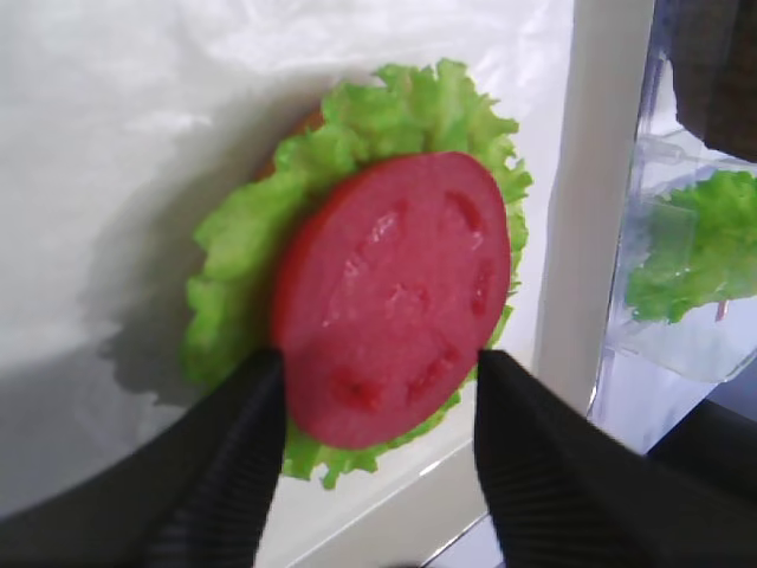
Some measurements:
- the red tomato slice at (x=393, y=284) range from camera: 145 mm
- alignment offset from the gripper axis to the red tomato slice at (x=393, y=284): 3 mm to the right, 11 mm up
